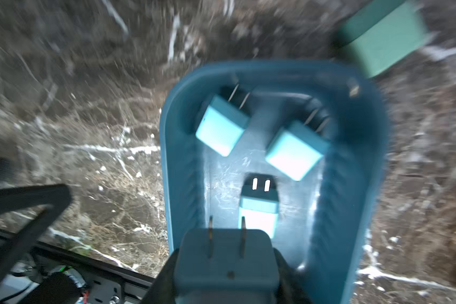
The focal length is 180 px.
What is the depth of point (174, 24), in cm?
18.4
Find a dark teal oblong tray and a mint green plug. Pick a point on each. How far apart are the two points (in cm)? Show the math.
Dark teal oblong tray: pixel (358, 184), depth ≈ 13.9 cm
Mint green plug: pixel (383, 34), depth ≈ 13.4 cm
Offset in the image plane ≈ 10.6 cm
Depth offset = 13.9 - 13.4 = 0.5 cm
Straight-line distance = √(offset in the image plane² + depth offset²) = √(10.6² + 0.5²) = 10.6 cm
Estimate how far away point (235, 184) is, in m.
0.216
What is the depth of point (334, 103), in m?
0.164
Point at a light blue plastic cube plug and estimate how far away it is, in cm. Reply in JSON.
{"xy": [224, 256], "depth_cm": 7.3}
